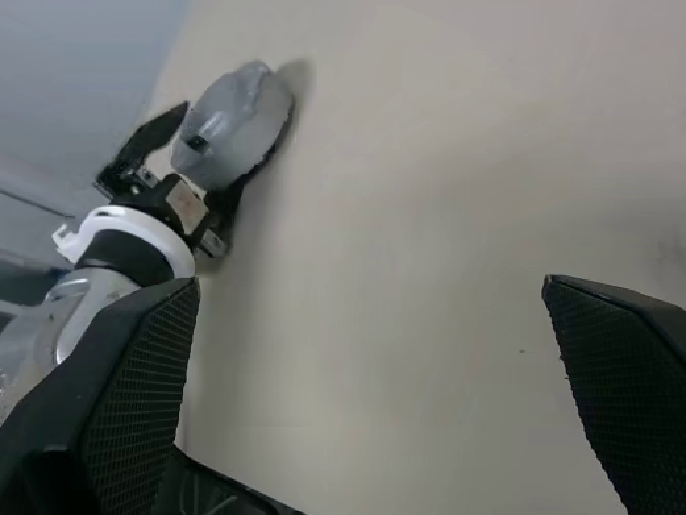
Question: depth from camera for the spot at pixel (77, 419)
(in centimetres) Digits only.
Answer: 5.6

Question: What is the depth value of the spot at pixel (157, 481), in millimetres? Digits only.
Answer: 76

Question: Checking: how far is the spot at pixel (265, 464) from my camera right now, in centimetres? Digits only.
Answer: 23.4

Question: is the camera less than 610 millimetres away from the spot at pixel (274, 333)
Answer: Yes.

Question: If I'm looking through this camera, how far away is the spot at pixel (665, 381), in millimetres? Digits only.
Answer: 70

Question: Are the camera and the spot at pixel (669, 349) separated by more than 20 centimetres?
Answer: No.

